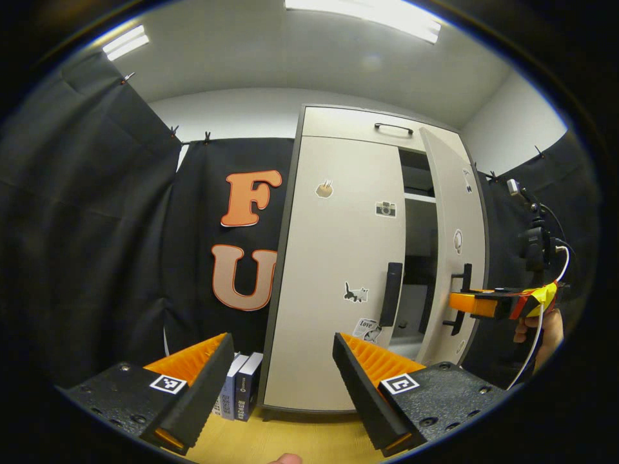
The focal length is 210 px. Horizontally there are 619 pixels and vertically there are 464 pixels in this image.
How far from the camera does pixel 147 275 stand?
2.095 ft

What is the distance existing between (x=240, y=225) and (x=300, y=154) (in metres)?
0.534

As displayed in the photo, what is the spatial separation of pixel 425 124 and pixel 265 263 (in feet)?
2.880

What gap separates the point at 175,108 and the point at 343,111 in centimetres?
206.9

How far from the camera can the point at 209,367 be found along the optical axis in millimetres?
80

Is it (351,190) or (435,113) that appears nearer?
(351,190)

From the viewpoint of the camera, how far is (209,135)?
1.020 metres

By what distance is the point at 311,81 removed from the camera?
1.562m

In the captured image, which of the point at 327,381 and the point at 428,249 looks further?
the point at 428,249

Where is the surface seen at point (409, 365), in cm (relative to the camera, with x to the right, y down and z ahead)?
(5.9, 8.3, 8.2)

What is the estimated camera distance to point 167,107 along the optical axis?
57.58 inches

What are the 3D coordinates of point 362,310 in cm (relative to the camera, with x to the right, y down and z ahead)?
(11.4, 18.2, 39.1)

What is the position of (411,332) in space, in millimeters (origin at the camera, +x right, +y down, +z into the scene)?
(386, 408, 602)

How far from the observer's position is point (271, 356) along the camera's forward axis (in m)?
0.371

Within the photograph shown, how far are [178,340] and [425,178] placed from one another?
1.336m

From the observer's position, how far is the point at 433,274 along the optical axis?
0.639m

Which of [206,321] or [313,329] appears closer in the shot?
[313,329]

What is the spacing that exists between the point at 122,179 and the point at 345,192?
30.24 inches

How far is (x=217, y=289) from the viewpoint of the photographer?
2.760 feet

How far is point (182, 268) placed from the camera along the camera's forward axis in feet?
2.614

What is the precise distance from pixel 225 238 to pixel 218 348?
0.838 metres

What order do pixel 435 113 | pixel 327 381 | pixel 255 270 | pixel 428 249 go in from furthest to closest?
pixel 435 113
pixel 255 270
pixel 428 249
pixel 327 381

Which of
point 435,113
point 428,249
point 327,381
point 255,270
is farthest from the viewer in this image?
point 435,113
